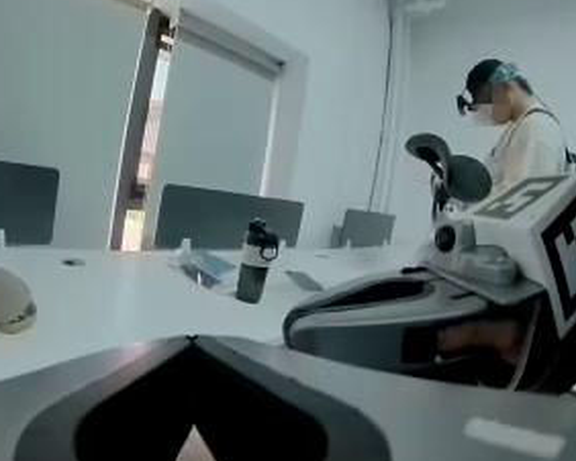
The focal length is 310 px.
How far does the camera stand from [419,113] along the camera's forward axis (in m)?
2.63

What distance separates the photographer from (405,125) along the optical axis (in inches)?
105.95

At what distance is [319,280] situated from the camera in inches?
46.59

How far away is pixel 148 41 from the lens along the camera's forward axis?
1.04m

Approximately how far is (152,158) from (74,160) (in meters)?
0.35

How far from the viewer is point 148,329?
542 mm

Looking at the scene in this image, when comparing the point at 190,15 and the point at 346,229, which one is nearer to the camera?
the point at 190,15

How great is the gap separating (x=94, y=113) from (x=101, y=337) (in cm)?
86.1

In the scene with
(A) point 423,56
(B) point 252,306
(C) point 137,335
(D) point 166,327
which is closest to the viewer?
(C) point 137,335

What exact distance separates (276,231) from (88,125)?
0.95 m

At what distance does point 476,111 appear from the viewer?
1.29 metres

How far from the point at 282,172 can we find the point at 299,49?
2.235 feet

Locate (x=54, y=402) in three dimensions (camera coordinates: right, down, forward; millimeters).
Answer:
(-51, 43, 54)

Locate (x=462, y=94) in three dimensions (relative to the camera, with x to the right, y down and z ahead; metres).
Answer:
(0.808, -0.570, 1.293)

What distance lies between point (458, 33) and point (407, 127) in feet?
3.17

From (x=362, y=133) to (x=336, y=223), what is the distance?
701mm

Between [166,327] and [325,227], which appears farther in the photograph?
[325,227]

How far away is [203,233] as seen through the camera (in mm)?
1159

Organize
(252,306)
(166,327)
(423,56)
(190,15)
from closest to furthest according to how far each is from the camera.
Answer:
1. (166,327)
2. (252,306)
3. (190,15)
4. (423,56)

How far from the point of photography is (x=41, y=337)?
15.42 inches

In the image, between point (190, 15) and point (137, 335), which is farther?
point (190, 15)

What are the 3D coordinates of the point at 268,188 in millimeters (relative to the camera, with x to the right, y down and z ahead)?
(-103, -231, 1711)

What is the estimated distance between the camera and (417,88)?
8.645 feet
